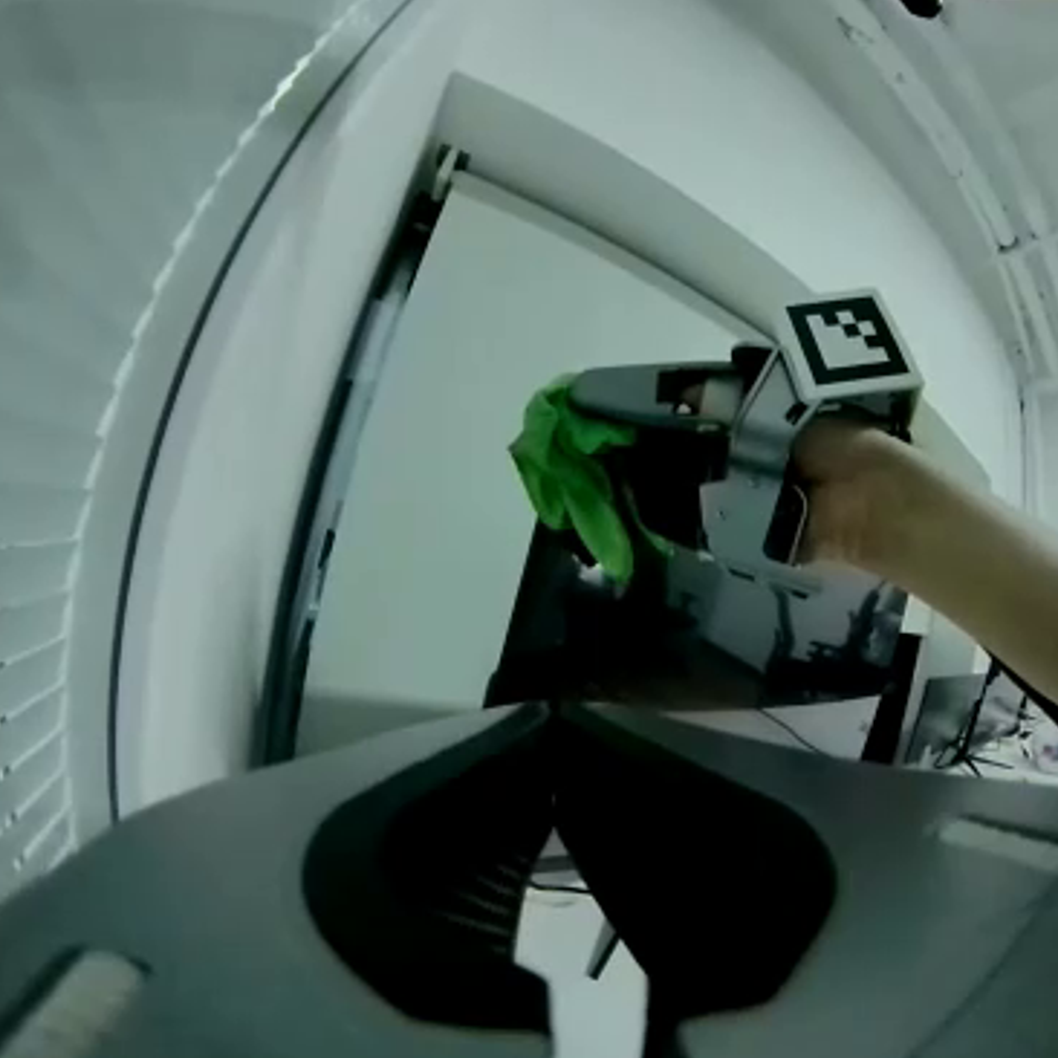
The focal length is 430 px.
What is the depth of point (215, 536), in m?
0.27
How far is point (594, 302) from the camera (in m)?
0.74
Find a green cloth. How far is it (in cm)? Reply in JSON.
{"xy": [556, 452], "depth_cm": 27.6}
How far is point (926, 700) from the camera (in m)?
0.87
